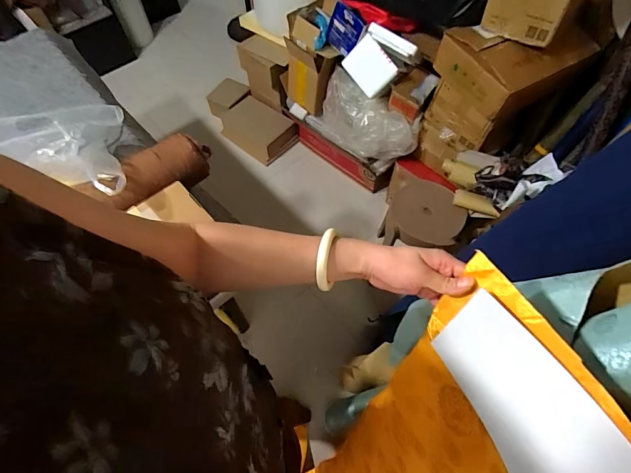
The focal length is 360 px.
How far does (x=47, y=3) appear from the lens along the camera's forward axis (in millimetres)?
2097

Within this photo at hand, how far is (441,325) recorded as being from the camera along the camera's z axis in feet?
1.494

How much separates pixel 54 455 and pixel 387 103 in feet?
4.802

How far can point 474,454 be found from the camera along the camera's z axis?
0.440 metres

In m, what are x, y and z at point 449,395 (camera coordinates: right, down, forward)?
(0.184, 0.219, 0.489)

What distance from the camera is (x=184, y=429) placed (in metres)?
0.220

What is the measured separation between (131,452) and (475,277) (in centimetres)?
34.0

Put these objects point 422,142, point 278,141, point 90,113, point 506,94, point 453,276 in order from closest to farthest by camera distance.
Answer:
point 453,276 → point 90,113 → point 506,94 → point 422,142 → point 278,141

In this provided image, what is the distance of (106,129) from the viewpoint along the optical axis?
94.0 centimetres

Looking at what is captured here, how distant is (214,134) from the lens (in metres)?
2.080

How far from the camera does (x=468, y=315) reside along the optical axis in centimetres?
45.3

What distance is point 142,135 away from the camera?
108.2cm

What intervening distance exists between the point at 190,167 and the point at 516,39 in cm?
99.1

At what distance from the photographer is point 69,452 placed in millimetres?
163

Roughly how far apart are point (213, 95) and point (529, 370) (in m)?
2.108

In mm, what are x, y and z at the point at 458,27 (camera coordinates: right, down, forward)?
(438, -641, 1091)

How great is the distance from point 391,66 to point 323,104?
0.423 m

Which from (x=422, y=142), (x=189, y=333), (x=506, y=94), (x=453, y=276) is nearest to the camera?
(x=189, y=333)

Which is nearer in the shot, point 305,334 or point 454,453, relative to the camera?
point 454,453

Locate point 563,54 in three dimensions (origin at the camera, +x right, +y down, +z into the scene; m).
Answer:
(0.715, -0.525, 1.028)

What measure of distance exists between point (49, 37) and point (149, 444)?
68.45 inches

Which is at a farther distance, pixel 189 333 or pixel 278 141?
pixel 278 141

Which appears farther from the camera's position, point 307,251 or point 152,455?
point 307,251
